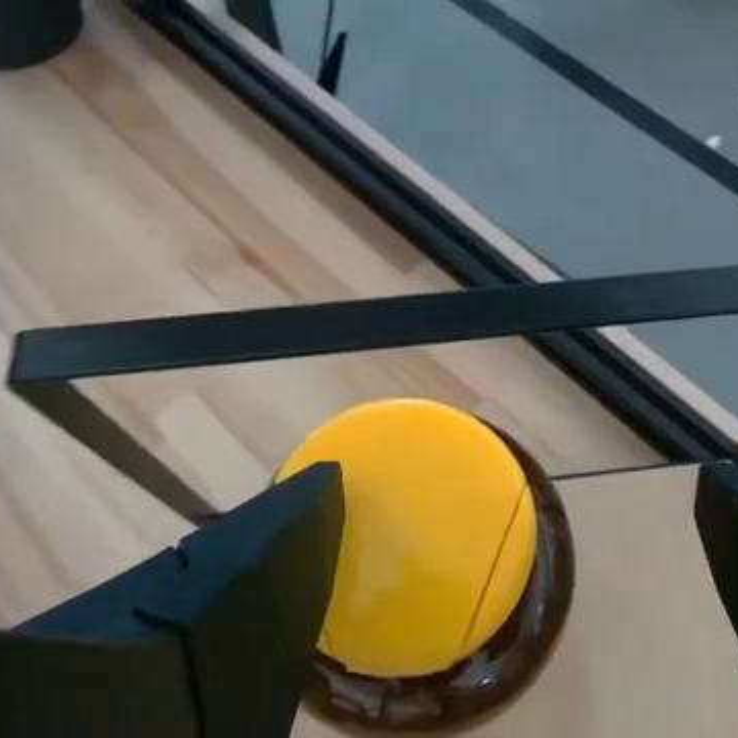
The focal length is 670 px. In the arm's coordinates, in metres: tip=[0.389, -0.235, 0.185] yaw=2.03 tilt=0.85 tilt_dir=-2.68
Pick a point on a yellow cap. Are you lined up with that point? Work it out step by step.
Yellow cap: at (408, 538)
Going straight down, the gripper lands at: (523, 501)
Gap right in the picture ≈ -0.020 m
Gap up in the picture ≈ -0.006 m
Picture right, in the arm's axes = (cos(yaw), sin(yaw)) = (cos(2.03), sin(2.03)) = (-0.443, 0.896)
Picture up, in the arm's axes = (-sin(yaw), cos(yaw)) = (-0.896, -0.443)
Move = gap right · picture right + gap up · picture up = -0.020 · (-0.443, 0.896) + (-0.006) · (-0.896, -0.443) = (0.014, -0.015) m
Target = tip + move = (0.389, -0.235) + (0.014, -0.015) = (0.403, -0.250) m
Length of the move = √(0.014² + (-0.015)²) = 0.021 m
Lined up (within 0.02 m)? 0.021 ≥ 0.02, so no
